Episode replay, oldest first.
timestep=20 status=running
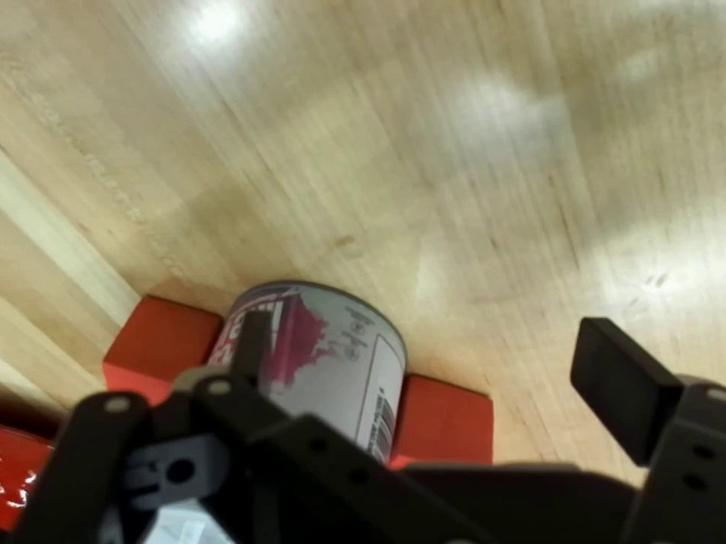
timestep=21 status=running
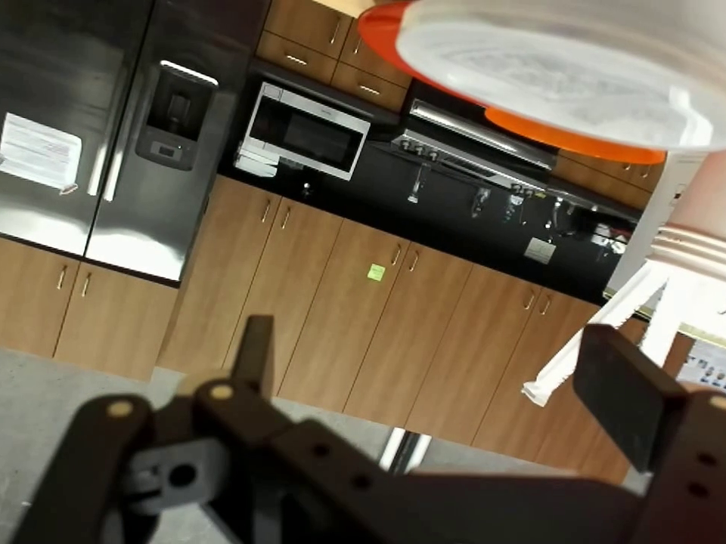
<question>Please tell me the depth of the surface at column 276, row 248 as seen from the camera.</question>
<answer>That's 3098 millimetres.</answer>
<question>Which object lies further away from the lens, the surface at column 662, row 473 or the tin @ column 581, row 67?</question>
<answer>The tin @ column 581, row 67 is deeper.</answer>
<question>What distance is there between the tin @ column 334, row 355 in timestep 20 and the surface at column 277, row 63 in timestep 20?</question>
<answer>Somewhere around 100 millimetres.</answer>
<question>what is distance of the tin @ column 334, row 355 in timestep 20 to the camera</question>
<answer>Depth: 198 millimetres.</answer>
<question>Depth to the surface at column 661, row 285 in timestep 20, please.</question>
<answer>Somewhere near 180 millimetres.</answer>
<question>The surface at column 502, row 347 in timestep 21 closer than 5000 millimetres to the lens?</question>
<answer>Yes</answer>
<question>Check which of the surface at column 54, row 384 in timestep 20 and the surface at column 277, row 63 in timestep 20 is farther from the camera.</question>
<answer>The surface at column 54, row 384 in timestep 20 is farther.</answer>
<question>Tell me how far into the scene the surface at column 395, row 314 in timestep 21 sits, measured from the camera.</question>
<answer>Around 3386 millimetres.</answer>
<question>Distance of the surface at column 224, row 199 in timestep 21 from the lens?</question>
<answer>2956 millimetres, roughly.</answer>
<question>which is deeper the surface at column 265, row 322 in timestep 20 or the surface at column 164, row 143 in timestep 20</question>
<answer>The surface at column 164, row 143 in timestep 20 is more distant.</answer>
